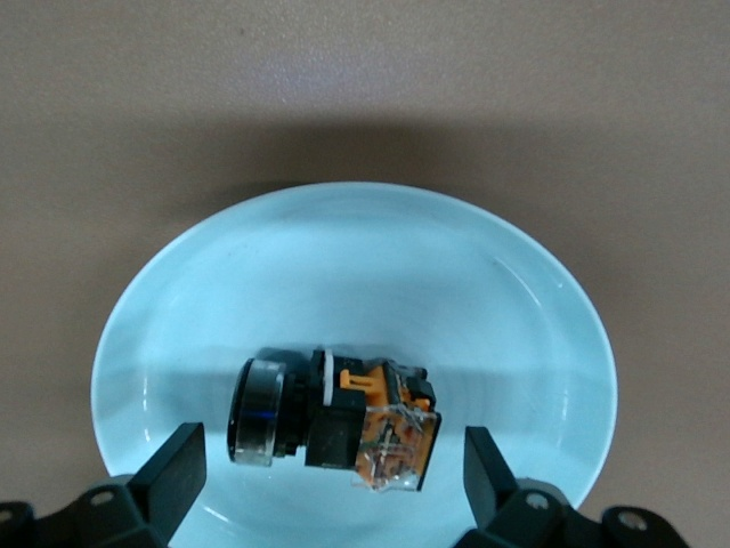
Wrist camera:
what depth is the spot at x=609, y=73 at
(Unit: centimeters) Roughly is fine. About 13 centimeters.
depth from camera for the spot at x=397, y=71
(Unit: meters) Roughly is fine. About 0.13 meters.
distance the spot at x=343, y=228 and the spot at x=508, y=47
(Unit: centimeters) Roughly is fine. About 7 centimeters.
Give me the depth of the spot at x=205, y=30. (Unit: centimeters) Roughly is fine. About 13 centimeters.
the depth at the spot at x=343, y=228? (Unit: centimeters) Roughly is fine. About 14 centimeters.
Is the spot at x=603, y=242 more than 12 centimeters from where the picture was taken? Yes.
